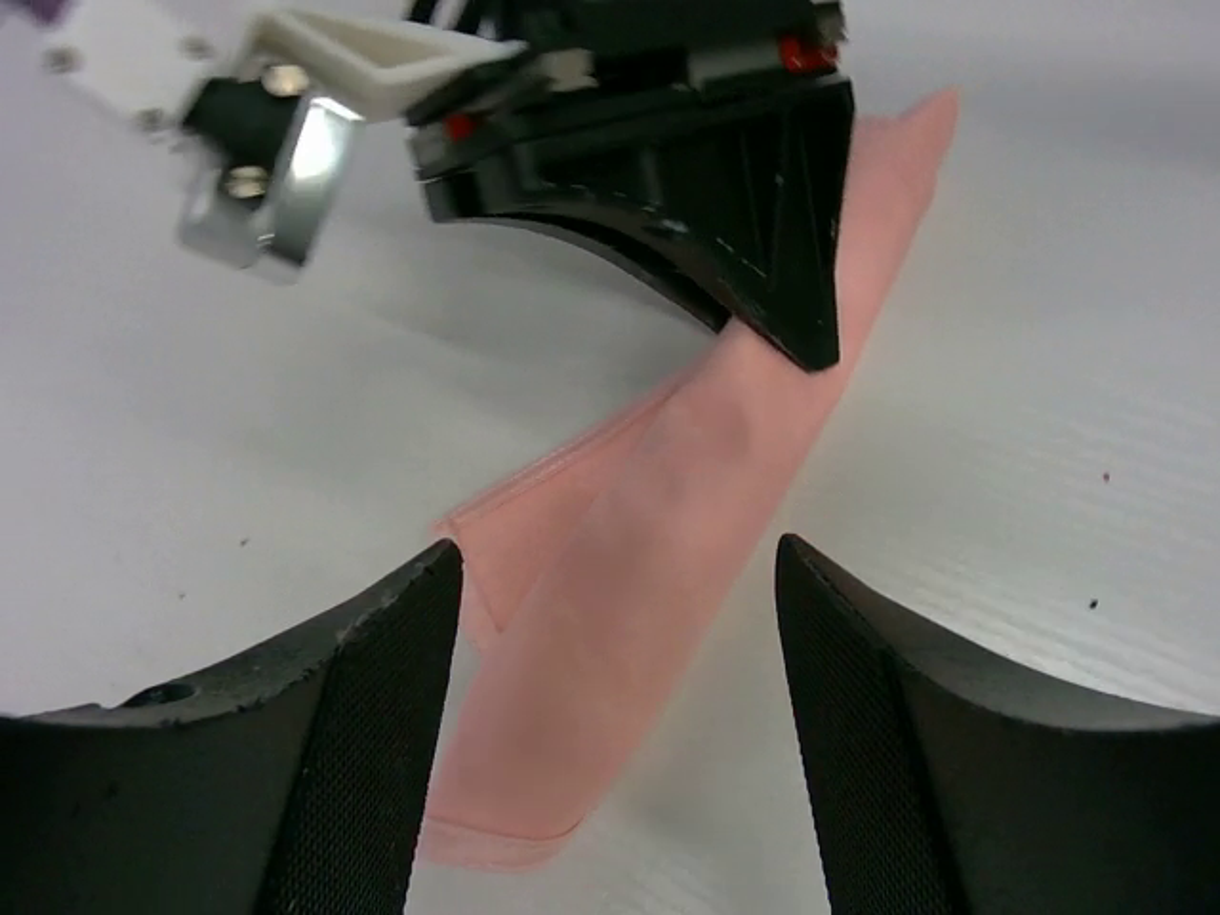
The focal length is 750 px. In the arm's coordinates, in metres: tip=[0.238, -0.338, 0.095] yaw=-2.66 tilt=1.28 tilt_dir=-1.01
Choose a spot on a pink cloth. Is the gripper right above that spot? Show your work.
Pink cloth: pixel (607, 553)
Going straight down, the gripper lands at: (684, 624)
Offset right in the picture ≈ -0.019 m
Offset up in the picture ≈ 0.019 m
Picture right, in the arm's axes = (cos(yaw), sin(yaw)) = (cos(-2.66), sin(-2.66)) = (-0.886, -0.463)
Picture up, in the arm's axes = (-sin(yaw), cos(yaw)) = (0.463, -0.886)
Move = offset right × picture right + offset up × picture up = -0.019 × (-0.886, -0.463) + 0.019 × (0.463, -0.886) = (0.026, -0.008) m
Goal = tip + move = (0.238, -0.338) + (0.026, -0.008) = (0.264, -0.346) m
Distance to move = √(0.026² + (-0.008)²) = 0.027 m
Lined up (within 0.02 m)? 0.027 ≥ 0.02, so no
